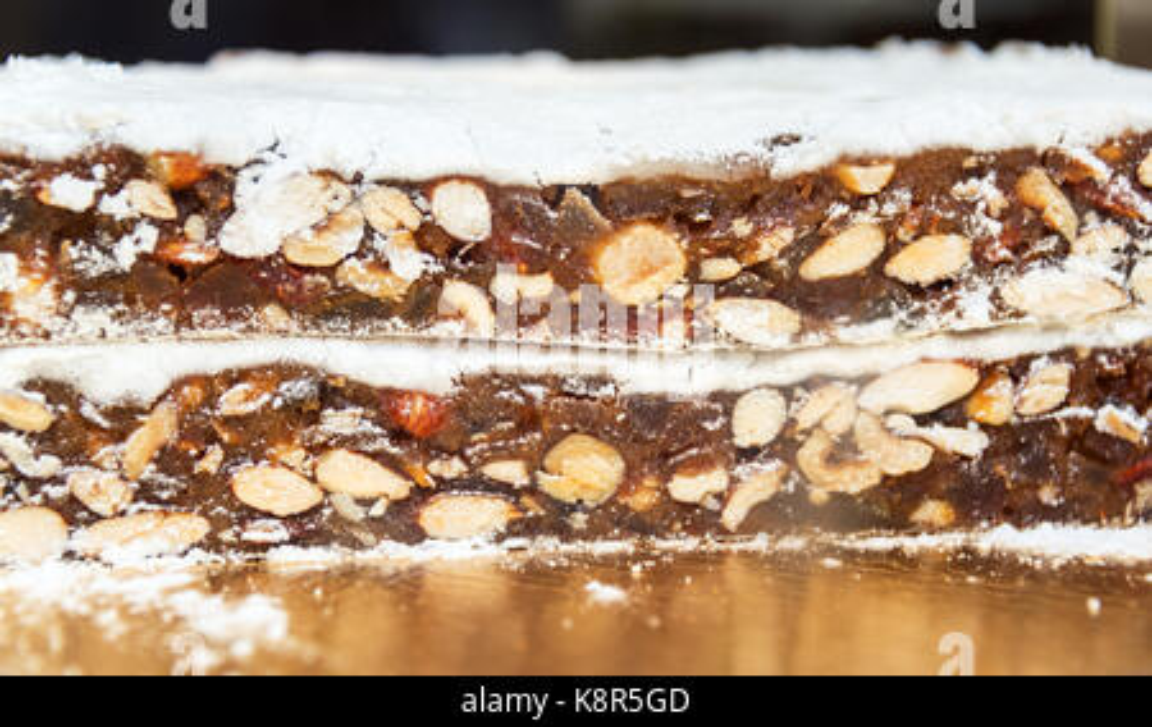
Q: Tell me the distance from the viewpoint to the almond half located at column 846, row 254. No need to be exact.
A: 31 centimetres or so.
